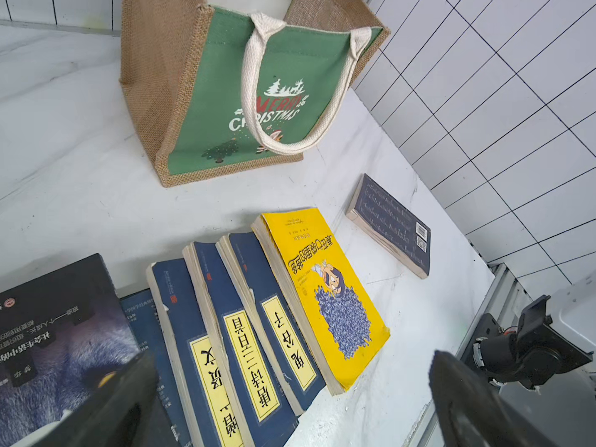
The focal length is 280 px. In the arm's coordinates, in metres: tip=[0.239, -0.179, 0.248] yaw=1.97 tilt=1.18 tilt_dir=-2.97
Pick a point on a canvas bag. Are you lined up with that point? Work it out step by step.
Canvas bag: pixel (214, 64)
Spot straight below the gripper: (180, 407)
Offset right in the picture: about -0.048 m, after correcting for the viewing angle (in raw pixels, the point is right of the landing spot)
Offset up in the picture: about 0.224 m
Picture right, in the arm's axes = (cos(yaw), sin(yaw)) = (cos(1.97), sin(1.97)) = (-0.389, 0.921)
Picture up, in the arm's axes = (-sin(yaw), cos(yaw)) = (-0.921, -0.389)
Move = offset right * picture right + offset up * picture up = -0.048 * (-0.389, 0.921) + 0.224 * (-0.921, -0.389) = (-0.188, -0.131) m
Goal = tip + move = (0.239, -0.179) + (-0.188, -0.131) = (0.051, -0.310) m
Distance to move = sqrt((-0.188)^2 + (-0.131)^2) = 0.229 m
Lined up (within 0.02 m)? 0.229 >= 0.02, so no
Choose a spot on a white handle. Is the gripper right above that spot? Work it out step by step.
White handle: pixel (269, 25)
Spot straight below the gripper: (180, 407)
Offset right in the picture: about -0.016 m, after correcting for the viewing angle (in raw pixels, the point is right of the landing spot)
Offset up in the picture: about 0.228 m
Picture right, in the arm's axes = (cos(yaw), sin(yaw)) = (cos(1.97), sin(1.97)) = (-0.389, 0.921)
Picture up, in the arm's axes = (-sin(yaw), cos(yaw)) = (-0.921, -0.389)
Move = offset right * picture right + offset up * picture up = -0.016 * (-0.389, 0.921) + 0.228 * (-0.921, -0.389) = (-0.204, -0.103) m
Goal = tip + move = (0.239, -0.179) + (-0.204, -0.103) = (0.035, -0.282) m
Distance to move = sqrt((-0.204)^2 + (-0.103)^2) = 0.229 m
Lined up (within 0.02 m)? 0.229 >= 0.02, so no
